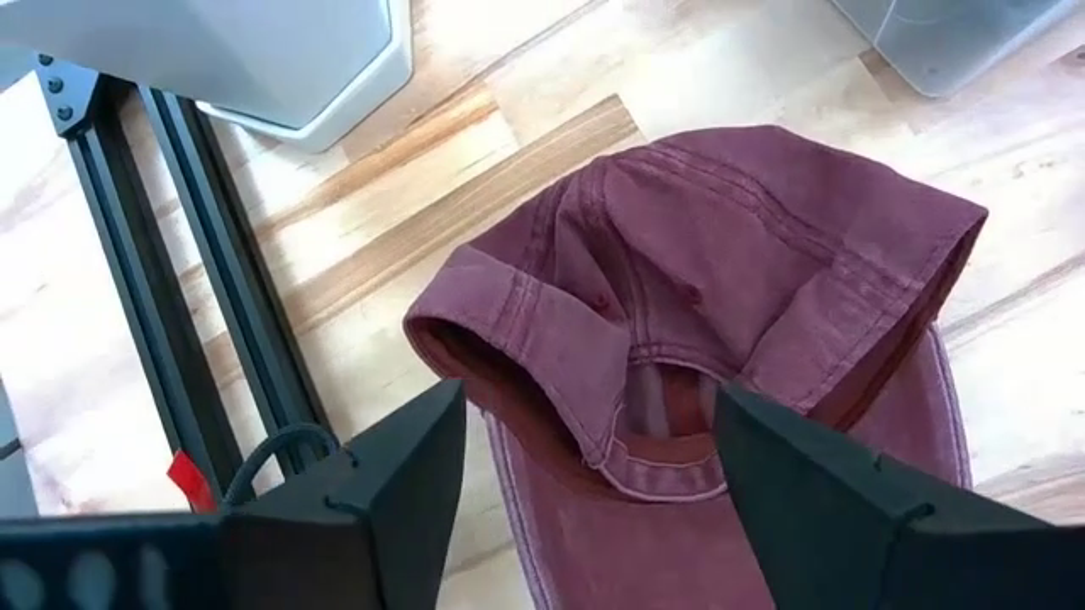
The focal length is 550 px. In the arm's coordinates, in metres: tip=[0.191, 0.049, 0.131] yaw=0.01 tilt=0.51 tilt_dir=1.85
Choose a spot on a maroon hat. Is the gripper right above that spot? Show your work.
Maroon hat: pixel (736, 256)
Spot straight below the gripper: (614, 398)
Error right in the image ≈ 0.046 m
Error up in the image ≈ 0.051 m
Image right, in the arm's axes = (cos(yaw), sin(yaw)) = (cos(0.01), sin(0.01)) = (1.000, 0.010)
Image up, in the arm's axes = (-sin(yaw), cos(yaw)) = (-0.010, 1.000)
Move = error right * image right + error up * image up = 0.046 * (1.000, 0.010) + 0.051 * (-0.010, 1.000) = (0.045, 0.051) m
Goal = tip + move = (0.191, 0.049) + (0.045, 0.051) = (0.236, 0.100) m
Length of the move = sqrt(0.045^2 + 0.051^2) = 0.068 m
Lined up (within 0.02 m)? 0.068 >= 0.02, so no
